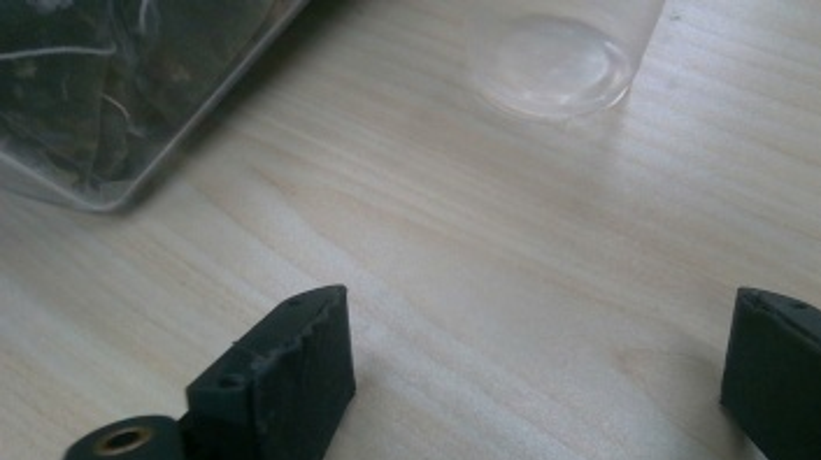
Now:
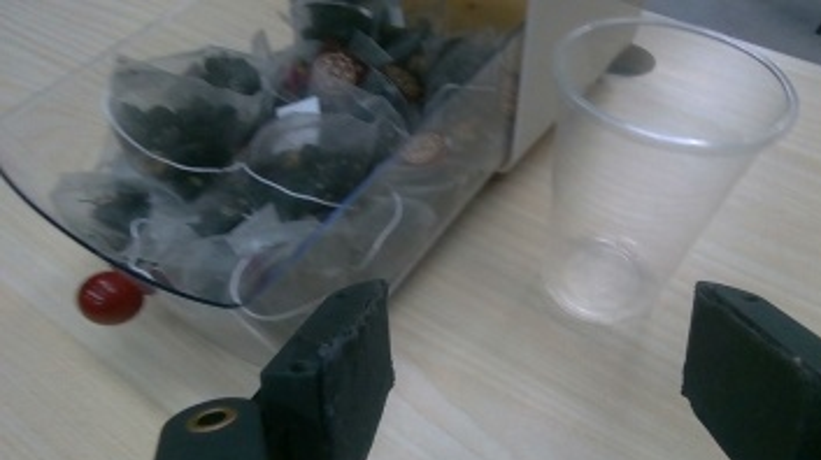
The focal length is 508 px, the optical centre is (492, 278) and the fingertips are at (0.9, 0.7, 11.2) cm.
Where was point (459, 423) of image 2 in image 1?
[329, 260]
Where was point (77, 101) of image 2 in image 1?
out of view
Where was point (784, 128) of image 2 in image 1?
out of view
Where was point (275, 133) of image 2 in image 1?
out of view
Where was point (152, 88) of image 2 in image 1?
out of view
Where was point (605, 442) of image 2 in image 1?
[550, 276]
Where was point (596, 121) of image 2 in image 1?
out of view
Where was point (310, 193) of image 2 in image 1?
out of view
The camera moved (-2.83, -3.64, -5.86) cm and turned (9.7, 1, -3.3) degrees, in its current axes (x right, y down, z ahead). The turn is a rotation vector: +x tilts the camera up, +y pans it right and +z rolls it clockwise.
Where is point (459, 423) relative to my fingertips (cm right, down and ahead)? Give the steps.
In image 1: (329, 260)
Lens distortion: small
Without the rotation = (329, 260) rotated by (-9.7, -1, 3.3) degrees = (317, 337)
Parallax in x = 317 - 459 = -142 px
Pixels from centre = 317 - 492 = -175 px
Depth = (focal length * move right - pixels from centre * move ahead) / parallax = (508 * (-2.83) - (-175) * (-5.86)) / (-142) = (-1437.64 - 1025.5) / (-142) = -2463.14 / (-142) = 17.3 cm
Right of the camera = (x - centre x) * depth / focal length = (459 - 492) * 17.3 / 508 = -1.1 cm
Down from the camera = (y - centre y) * depth / focal length = (423 - 278) * 17.3 / 508 = 4.9 cm
Offset = (right, down, depth) - fingertips = (-1.1, 4.9, 17.3) - (0.9, 0.7, 11.2) = (-2.0, 4.2, 6.1) cm
Between the fingers? no
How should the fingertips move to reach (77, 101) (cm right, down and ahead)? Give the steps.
In image 1: out of view, so can't triangulate
Estimated depth ~ 17.4 cm
Right of the camera ~ -14.4 cm
Down from the camera ~ -6.2 cm
Offset = (right, down, depth) - fingertips = (-14.4, -6.2, 17.4) - (0.9, 0.7, 11.2) = (-15.3, -6.9, 6.2) cm
Between the fingers? no
